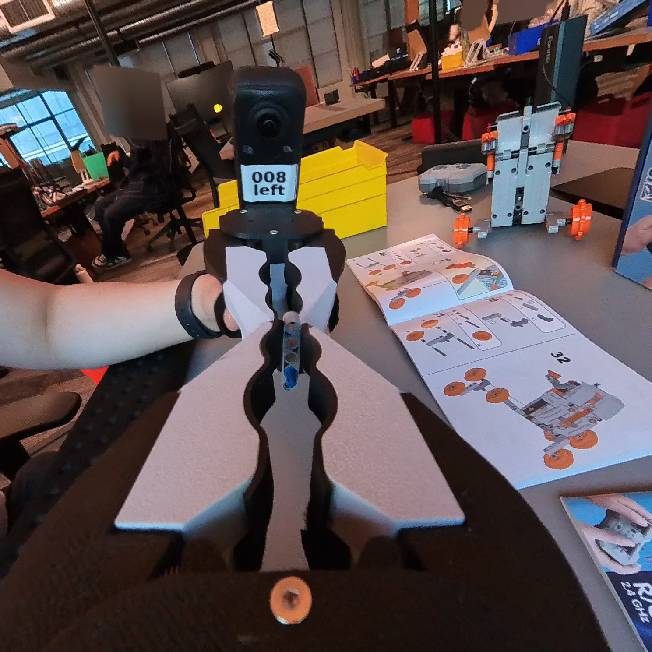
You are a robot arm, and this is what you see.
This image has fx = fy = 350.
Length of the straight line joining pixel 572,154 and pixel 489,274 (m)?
0.447
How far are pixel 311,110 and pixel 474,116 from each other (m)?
2.025
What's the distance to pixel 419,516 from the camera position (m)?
0.064
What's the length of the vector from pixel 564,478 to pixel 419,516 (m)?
0.184
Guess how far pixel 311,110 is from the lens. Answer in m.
2.199
